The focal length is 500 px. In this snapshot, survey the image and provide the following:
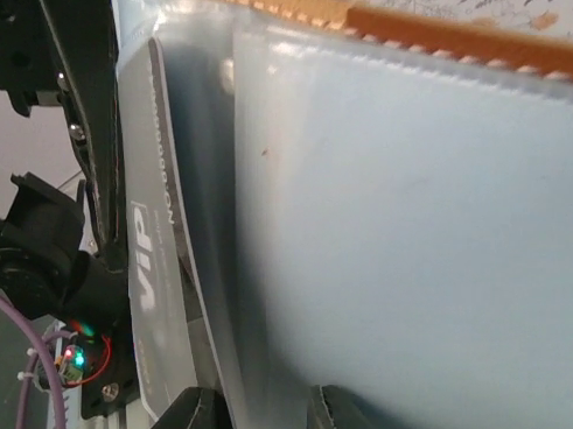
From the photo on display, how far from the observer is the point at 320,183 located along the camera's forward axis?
0.259 ft

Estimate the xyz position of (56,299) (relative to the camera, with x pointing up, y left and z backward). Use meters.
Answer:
(-0.066, 0.181, -0.380)

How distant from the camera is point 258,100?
0.081m

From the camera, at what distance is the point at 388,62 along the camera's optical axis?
0.066 metres

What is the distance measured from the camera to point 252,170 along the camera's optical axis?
0.289ft

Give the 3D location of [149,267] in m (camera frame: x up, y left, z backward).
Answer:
(-0.011, 0.028, -0.102)

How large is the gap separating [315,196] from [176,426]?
4.1 cm

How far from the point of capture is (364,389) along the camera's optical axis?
89mm

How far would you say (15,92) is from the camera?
0.564 feet

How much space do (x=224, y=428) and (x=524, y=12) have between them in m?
0.458

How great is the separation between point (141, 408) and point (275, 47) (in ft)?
1.209

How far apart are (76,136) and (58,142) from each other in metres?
0.568

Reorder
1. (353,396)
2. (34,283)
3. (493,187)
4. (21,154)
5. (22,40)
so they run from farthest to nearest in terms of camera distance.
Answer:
(21,154), (34,283), (22,40), (353,396), (493,187)

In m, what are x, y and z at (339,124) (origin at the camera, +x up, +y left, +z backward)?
(0.013, -0.007, -0.073)

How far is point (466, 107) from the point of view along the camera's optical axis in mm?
62

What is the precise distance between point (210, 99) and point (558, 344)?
0.064 m

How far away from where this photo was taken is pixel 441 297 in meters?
0.075

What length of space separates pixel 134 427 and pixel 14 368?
0.685 ft

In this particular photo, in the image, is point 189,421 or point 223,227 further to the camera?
point 223,227

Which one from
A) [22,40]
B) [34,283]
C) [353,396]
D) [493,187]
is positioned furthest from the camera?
[34,283]

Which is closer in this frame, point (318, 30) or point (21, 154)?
point (318, 30)

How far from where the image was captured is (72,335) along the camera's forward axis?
46.5cm

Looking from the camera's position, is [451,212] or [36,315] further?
[36,315]
